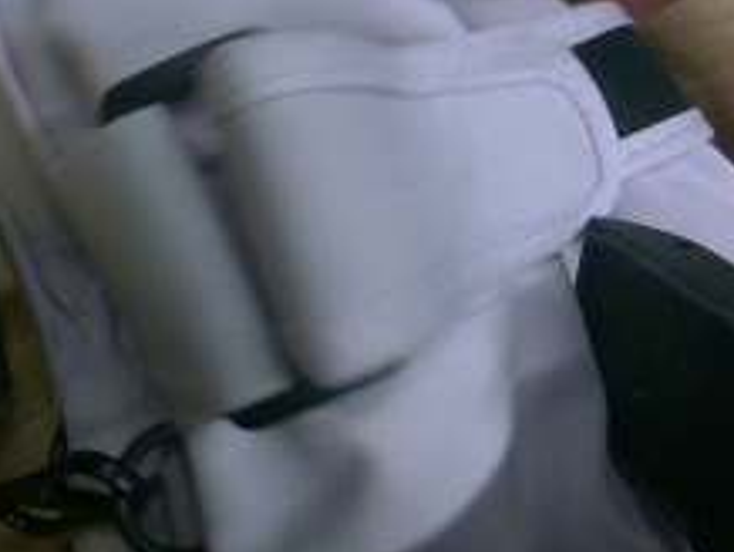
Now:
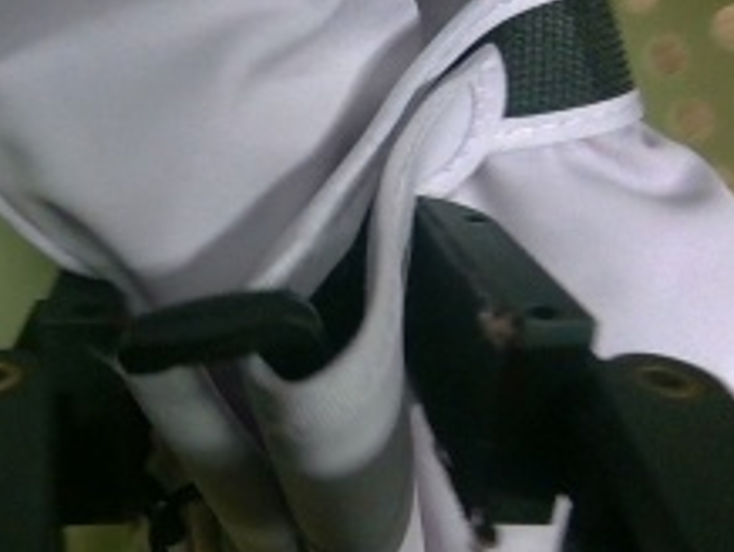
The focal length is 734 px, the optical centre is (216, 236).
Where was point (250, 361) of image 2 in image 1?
moved
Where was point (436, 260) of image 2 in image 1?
on the gripper
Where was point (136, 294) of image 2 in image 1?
moved
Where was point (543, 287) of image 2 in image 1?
on the gripper
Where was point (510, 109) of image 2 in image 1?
moved
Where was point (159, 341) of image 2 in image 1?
moved
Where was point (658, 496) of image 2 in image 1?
on the gripper
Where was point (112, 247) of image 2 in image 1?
moved
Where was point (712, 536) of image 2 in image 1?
on the gripper
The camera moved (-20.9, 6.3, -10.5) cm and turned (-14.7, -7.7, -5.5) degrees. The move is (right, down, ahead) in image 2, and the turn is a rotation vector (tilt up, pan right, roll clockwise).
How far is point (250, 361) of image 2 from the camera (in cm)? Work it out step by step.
Match in image 1: it moved, so can't triangulate
Depth by eye ≈ 7.5 cm
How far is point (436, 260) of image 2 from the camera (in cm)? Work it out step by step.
Match in image 1: it moves with the camera, so can't triangulate
Depth by eye ≈ 8.5 cm
